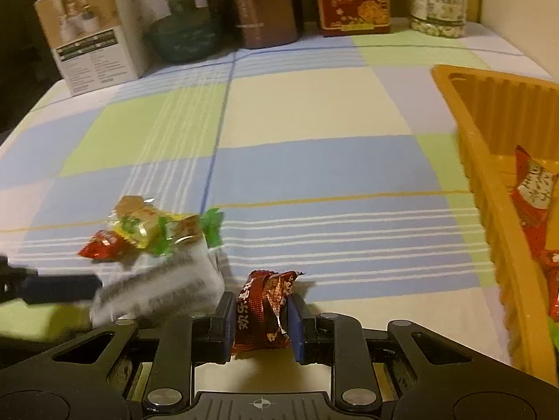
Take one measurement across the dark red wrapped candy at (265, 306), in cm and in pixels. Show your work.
True span ≈ 3.7 cm
Edge pixels: (256, 351), (273, 271)
Span in the image = √((273 − 256)² + (351 − 271)²) = 82 px
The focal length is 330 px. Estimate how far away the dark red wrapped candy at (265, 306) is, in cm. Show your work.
Depth = focal length × true span ÷ span in the image = 330 × 3.7 ÷ 82 = 14.9 cm
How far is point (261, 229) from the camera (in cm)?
21.4
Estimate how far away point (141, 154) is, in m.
0.300
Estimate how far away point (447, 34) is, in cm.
38.6
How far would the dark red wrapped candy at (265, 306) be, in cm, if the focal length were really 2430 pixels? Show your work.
Depth = focal length × true span ÷ span in the image = 2430 × 3.7 ÷ 82 = 109.6 cm
